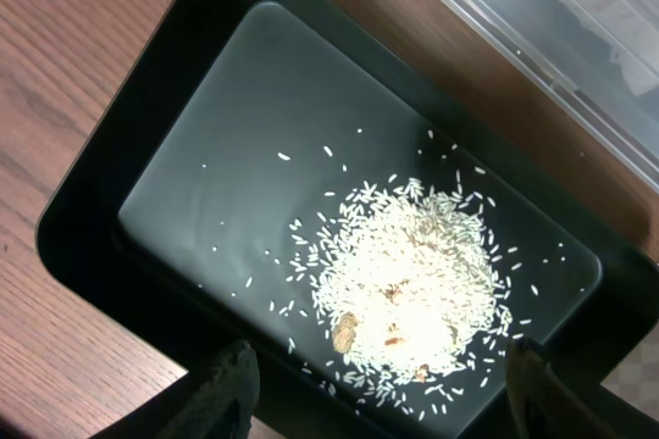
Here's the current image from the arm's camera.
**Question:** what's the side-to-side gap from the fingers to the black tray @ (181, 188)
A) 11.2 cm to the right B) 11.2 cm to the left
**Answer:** B

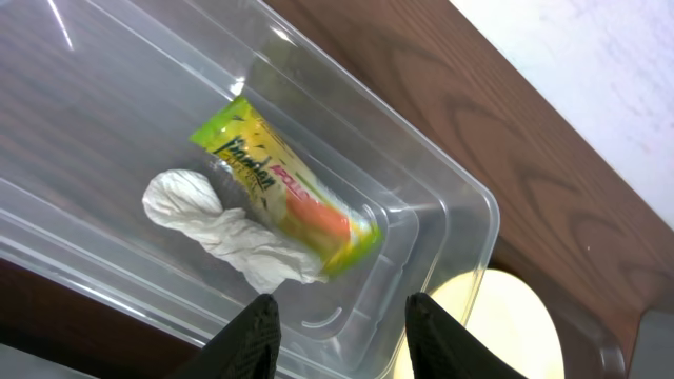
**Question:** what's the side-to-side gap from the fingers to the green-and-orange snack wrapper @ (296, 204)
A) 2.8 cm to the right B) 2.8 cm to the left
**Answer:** B

